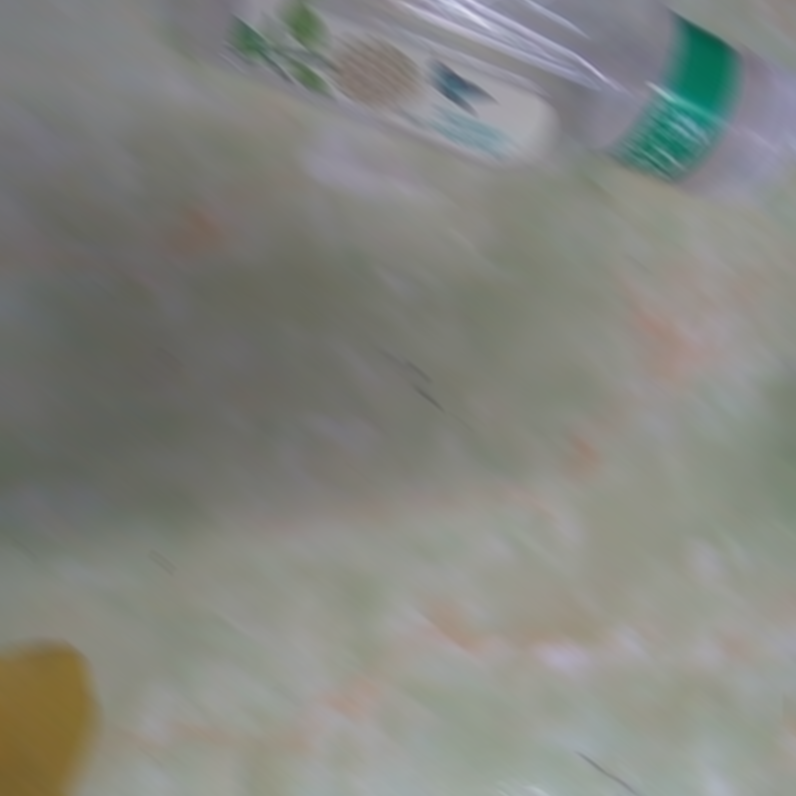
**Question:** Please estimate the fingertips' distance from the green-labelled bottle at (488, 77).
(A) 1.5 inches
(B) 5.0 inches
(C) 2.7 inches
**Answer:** B

